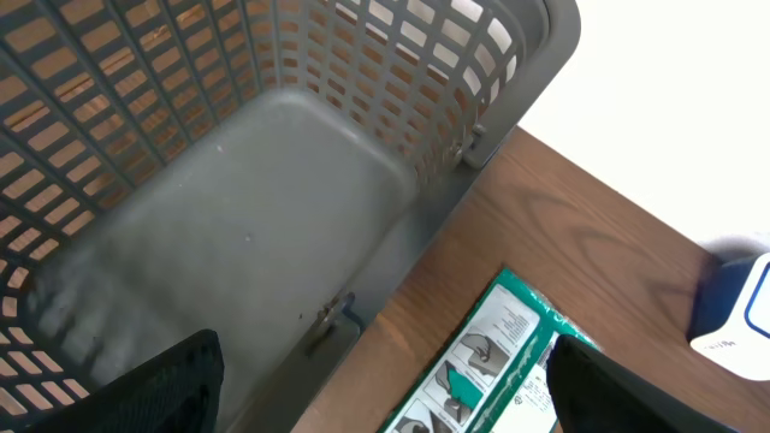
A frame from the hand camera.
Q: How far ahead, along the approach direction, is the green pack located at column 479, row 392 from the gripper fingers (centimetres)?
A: Around 20.4 centimetres
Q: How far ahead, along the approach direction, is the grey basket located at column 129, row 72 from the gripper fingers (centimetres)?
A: Around 26.1 centimetres
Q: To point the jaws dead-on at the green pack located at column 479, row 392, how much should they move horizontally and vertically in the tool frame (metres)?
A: Right by 0.092 metres, then down by 0.260 metres
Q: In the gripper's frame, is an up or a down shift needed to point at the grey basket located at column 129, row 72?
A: Up
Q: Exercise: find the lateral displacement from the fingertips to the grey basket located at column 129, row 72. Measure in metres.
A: Left by 0.209 metres
